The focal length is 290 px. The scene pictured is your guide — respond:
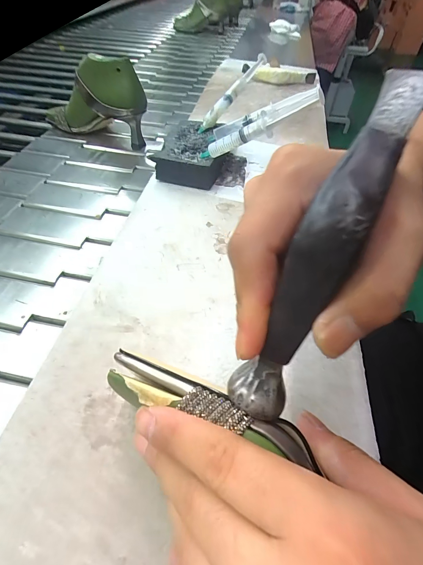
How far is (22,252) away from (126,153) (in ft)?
0.95

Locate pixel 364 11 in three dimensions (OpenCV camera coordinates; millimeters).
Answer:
(922, -1633, 1767)

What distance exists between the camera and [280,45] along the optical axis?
121.0 centimetres

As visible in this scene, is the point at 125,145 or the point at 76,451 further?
the point at 125,145

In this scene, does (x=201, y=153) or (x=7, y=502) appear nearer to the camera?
(x=7, y=502)

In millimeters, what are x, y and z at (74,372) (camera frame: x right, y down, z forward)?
(-104, 68, 223)

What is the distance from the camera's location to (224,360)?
0.779 ft

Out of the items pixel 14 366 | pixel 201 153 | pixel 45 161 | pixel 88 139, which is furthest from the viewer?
pixel 88 139

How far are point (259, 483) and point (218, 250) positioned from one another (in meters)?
0.24

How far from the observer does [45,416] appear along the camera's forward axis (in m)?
0.20

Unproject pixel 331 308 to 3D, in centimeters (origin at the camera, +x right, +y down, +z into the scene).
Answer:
(4.5, 1.0, 11.1)

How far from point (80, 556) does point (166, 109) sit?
0.78 metres

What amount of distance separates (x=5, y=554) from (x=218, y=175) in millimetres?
396

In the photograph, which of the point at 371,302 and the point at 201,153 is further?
the point at 201,153

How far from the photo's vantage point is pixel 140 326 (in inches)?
9.88

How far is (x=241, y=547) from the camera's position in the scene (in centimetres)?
9.4

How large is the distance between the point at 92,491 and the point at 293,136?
537mm

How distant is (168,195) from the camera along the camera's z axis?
1.234ft

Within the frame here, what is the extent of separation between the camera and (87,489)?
0.18m

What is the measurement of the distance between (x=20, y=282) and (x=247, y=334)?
1.068ft

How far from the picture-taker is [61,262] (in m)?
0.37

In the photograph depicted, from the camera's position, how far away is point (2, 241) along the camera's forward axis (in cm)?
38.7

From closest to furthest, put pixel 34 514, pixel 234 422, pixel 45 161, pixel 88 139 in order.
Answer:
pixel 234 422, pixel 34 514, pixel 45 161, pixel 88 139
